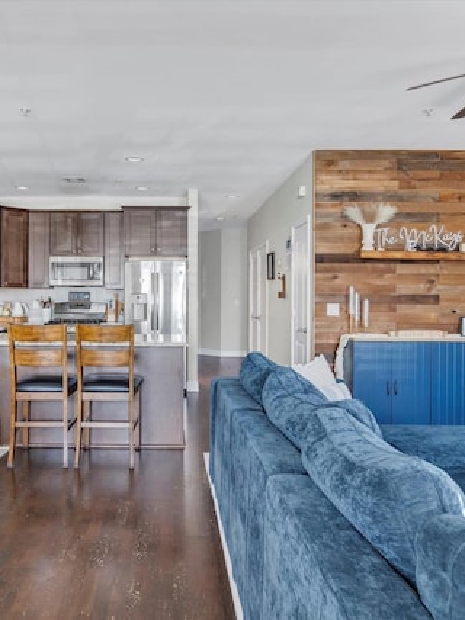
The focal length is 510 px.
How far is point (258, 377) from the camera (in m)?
2.51
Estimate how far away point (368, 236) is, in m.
4.80
